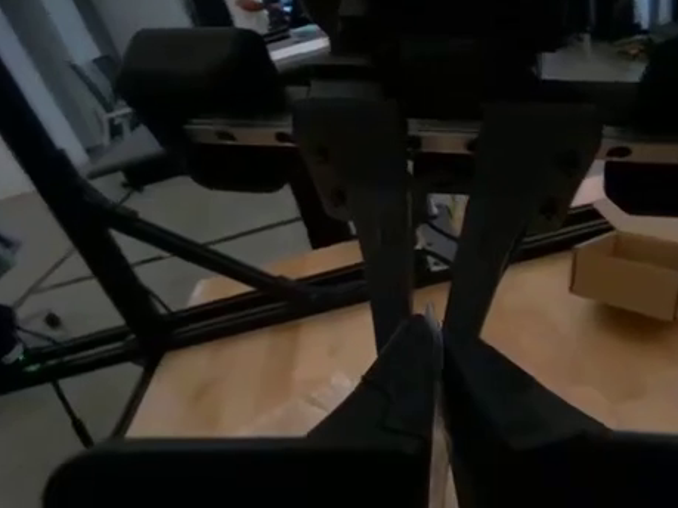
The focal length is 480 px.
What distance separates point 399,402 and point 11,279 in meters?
3.818

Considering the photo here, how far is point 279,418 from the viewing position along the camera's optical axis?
1.682 feet

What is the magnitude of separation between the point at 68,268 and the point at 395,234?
3.482 meters

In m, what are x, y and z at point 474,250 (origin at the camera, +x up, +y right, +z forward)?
(0.001, 0.035, 0.119)

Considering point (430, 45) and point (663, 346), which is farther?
point (663, 346)

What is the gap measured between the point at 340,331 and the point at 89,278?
2.683 metres

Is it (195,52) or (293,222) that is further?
(293,222)

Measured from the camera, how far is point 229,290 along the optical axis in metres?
0.763

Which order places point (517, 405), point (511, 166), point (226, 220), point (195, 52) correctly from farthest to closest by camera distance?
point (226, 220) > point (195, 52) > point (511, 166) > point (517, 405)

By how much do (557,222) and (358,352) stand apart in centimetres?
44.1

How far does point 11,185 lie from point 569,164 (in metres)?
5.548

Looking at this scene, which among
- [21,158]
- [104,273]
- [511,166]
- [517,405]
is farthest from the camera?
[104,273]

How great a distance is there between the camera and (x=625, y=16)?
3822 mm

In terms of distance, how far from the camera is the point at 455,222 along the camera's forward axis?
2.258ft

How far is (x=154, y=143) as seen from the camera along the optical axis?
0.997m

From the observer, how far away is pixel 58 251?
3.447 m

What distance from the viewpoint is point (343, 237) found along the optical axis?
3.150 ft

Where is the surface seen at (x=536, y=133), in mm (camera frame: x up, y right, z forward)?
(30, 49, 114)

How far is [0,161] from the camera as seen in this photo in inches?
181.66

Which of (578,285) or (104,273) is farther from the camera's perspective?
(104,273)

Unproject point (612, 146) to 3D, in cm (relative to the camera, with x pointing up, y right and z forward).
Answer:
(3.0, 7.8, 12.9)

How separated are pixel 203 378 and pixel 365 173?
21.49 inches

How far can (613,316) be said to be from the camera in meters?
0.485
